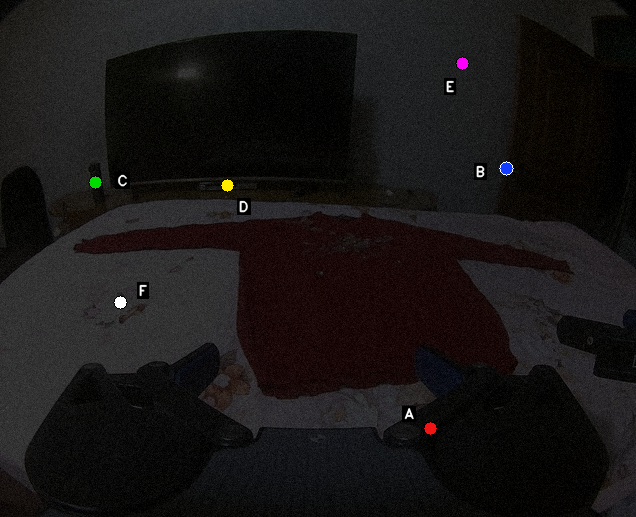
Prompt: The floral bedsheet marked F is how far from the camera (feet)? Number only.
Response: 1.3

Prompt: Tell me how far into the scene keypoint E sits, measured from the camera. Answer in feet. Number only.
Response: 4.0

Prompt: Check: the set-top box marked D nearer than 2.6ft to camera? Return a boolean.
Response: False

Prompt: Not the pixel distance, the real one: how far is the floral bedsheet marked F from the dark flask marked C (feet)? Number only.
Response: 4.0

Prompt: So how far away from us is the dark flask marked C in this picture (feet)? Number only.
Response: 3.8

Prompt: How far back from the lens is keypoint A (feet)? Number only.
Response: 0.2

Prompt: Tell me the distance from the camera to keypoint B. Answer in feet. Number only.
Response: 4.7

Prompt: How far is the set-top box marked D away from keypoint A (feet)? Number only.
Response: 4.6

